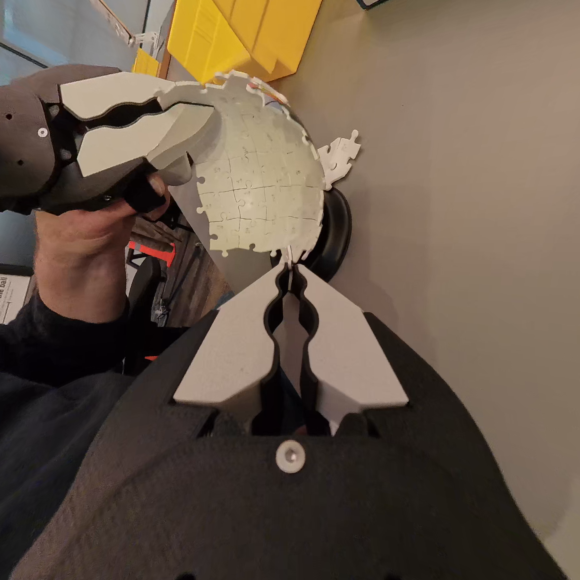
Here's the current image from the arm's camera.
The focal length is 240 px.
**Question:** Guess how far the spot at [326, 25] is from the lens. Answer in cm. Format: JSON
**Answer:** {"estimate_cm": 22.8}

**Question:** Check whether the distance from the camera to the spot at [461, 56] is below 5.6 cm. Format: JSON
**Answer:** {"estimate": false}

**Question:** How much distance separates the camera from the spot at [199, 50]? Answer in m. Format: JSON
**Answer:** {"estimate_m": 0.349}

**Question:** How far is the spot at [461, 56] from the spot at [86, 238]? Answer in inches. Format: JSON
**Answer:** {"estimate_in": 10.9}

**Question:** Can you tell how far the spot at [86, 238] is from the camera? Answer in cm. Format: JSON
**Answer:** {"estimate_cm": 19.8}

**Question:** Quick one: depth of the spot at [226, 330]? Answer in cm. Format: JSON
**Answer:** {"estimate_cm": 8.6}

